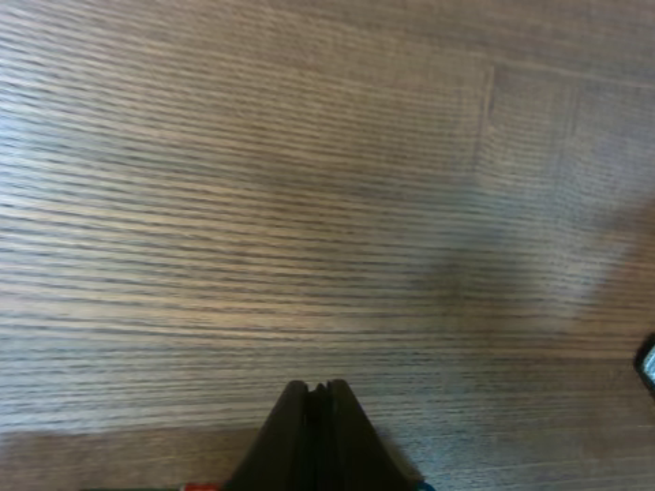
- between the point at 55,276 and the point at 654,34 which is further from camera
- the point at 654,34
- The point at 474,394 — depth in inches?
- about 6.5 in
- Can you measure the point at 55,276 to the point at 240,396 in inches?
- about 2.6 in
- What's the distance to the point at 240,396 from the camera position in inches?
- about 5.5 in
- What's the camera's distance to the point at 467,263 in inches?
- about 6.2 in
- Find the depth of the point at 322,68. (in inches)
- about 5.3 in
